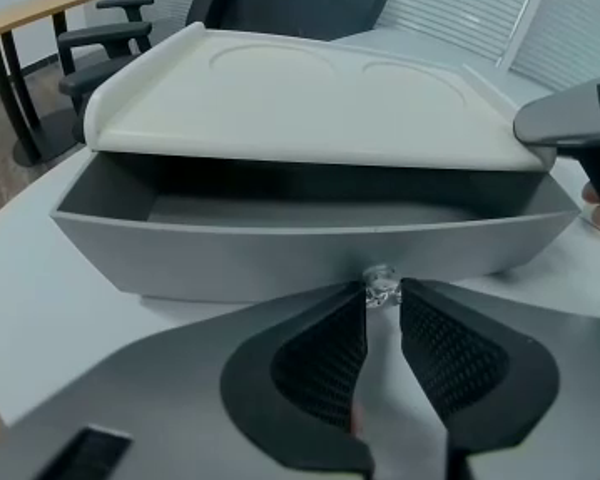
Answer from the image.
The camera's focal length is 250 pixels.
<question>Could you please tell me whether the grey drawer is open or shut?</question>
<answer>The grey drawer is open.</answer>
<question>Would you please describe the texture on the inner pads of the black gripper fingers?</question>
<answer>The inner pads have a bumpy, grid-like texture.</answer>
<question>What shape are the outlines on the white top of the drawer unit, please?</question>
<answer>The outlines are rounded, like circles or ovals.</answer>
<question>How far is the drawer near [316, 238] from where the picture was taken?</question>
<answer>101 mm</answer>
